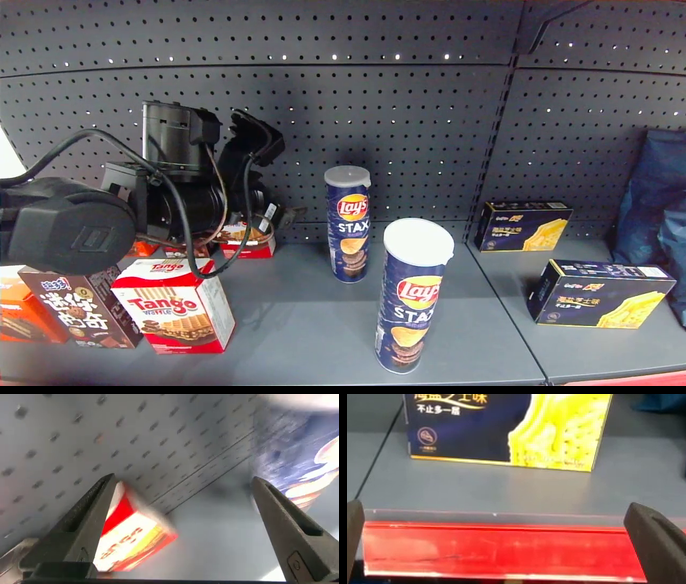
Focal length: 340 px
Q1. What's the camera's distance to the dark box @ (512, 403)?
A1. Its depth is about 12.4 in.

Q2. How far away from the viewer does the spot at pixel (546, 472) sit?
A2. Its depth is about 12.8 in.

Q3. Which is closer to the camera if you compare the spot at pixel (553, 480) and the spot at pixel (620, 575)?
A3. It looks like the spot at pixel (620, 575) is nearer.

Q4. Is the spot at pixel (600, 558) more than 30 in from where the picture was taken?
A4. No.

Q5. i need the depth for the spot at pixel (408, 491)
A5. The depth is 10.7 in.

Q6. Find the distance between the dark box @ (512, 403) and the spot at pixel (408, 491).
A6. Just about 4.8 in.

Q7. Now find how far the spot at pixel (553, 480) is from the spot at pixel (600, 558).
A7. approx 3.2 in

